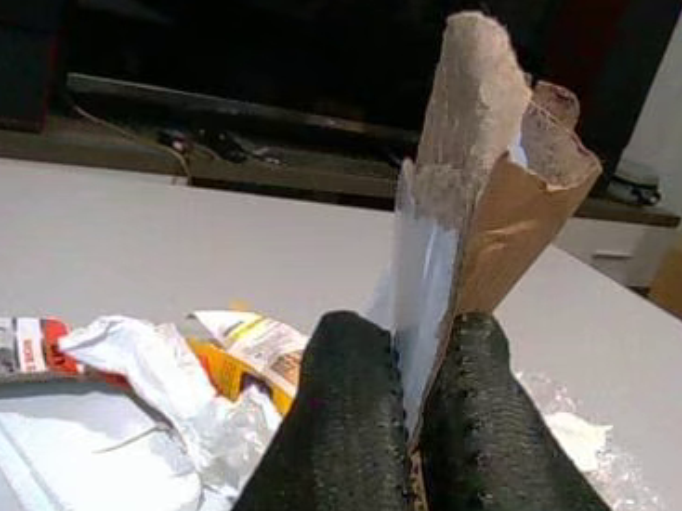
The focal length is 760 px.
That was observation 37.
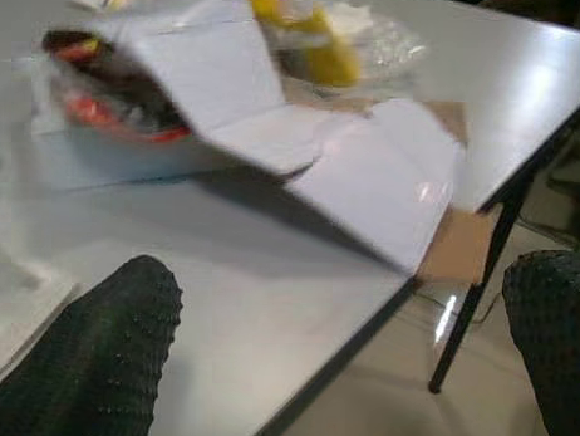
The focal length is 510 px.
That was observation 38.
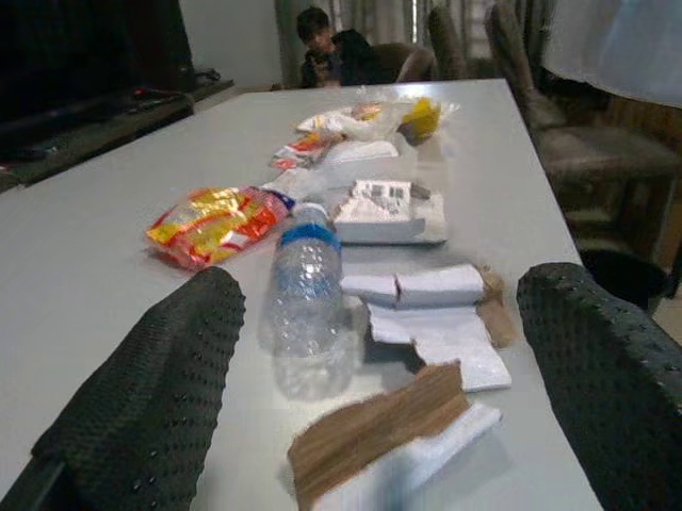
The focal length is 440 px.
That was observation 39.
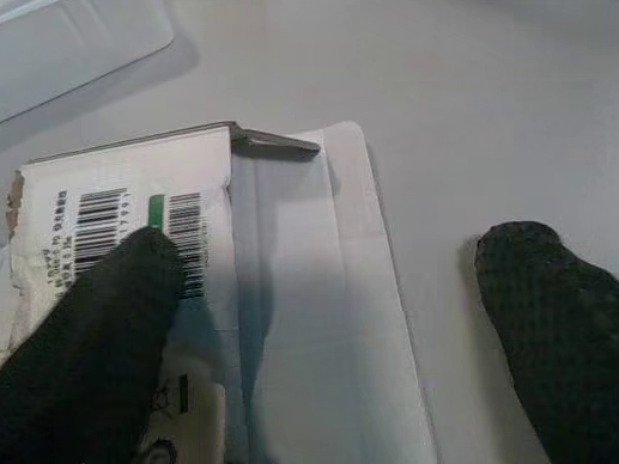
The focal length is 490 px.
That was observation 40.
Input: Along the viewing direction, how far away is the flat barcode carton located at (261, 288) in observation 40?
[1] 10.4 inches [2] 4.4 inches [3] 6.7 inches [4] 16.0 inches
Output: 2
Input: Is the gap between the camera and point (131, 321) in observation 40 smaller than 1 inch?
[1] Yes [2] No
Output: 2
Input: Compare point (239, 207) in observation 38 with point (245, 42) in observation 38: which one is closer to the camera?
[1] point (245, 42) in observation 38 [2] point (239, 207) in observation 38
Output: 2
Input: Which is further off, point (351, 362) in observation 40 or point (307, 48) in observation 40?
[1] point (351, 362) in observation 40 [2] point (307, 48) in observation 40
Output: 2
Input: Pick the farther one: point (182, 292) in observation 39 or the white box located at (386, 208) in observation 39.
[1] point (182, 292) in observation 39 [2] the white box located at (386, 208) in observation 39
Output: 2
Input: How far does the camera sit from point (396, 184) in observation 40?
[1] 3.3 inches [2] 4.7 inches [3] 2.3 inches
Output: 2
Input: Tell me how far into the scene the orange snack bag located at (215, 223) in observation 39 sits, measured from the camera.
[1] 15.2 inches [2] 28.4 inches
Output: 1
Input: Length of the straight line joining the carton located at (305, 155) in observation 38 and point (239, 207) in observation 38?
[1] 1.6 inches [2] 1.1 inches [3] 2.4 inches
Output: 1
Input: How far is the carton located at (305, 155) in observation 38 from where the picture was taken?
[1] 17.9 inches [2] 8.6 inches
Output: 2
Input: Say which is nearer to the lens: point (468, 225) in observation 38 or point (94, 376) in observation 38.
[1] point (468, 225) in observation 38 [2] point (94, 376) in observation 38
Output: 2
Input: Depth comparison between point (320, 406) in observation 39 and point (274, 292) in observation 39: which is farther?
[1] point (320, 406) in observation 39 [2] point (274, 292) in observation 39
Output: 2
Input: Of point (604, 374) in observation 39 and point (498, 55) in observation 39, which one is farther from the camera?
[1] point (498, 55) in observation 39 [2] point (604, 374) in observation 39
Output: 1
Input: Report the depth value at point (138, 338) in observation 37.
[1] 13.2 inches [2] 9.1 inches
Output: 1
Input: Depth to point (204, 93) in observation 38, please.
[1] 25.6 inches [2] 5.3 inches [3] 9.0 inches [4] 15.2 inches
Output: 3
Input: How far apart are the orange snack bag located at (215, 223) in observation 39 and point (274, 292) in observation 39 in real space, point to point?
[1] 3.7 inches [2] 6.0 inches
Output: 2
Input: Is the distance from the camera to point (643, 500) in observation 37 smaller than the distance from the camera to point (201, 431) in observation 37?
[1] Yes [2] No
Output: 2
